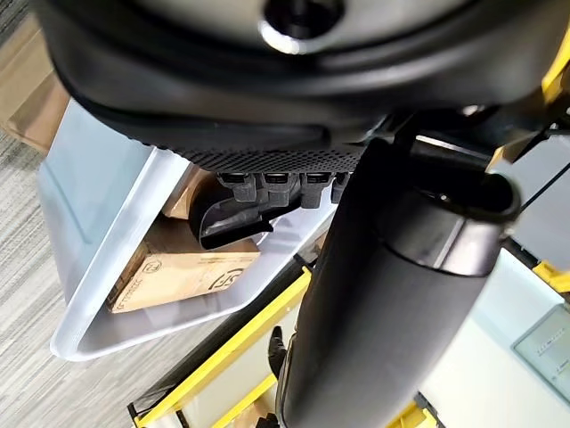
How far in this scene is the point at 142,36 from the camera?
39mm

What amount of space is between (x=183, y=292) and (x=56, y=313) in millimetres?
735

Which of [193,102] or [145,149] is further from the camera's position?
[145,149]

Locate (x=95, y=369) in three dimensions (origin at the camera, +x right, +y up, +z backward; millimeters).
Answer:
(-925, -657, -1232)

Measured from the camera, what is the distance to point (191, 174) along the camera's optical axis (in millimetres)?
379

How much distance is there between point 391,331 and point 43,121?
541 mm

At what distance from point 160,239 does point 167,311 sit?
0.166 m

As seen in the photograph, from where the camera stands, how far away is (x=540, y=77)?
4.2cm

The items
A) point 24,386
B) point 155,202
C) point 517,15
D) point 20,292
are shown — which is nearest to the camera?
point 517,15

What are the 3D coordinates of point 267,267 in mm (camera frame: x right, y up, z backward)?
(-69, -95, -622)

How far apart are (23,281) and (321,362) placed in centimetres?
101.6

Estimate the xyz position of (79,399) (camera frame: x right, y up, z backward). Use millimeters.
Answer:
(-1068, -847, -1309)

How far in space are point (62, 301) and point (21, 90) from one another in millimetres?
751

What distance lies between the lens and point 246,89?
4.5 cm

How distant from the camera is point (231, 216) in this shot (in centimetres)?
45.2

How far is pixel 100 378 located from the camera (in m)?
1.300

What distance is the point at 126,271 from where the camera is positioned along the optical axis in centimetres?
38.8

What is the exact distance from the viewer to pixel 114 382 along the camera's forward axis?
55.34 inches

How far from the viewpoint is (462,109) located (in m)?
0.047

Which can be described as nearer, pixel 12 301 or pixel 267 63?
pixel 267 63

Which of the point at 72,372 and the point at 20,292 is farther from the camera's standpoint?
the point at 72,372

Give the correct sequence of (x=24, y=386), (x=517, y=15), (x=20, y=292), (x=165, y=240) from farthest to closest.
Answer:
(x=24, y=386)
(x=20, y=292)
(x=165, y=240)
(x=517, y=15)

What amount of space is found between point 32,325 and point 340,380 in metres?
1.191
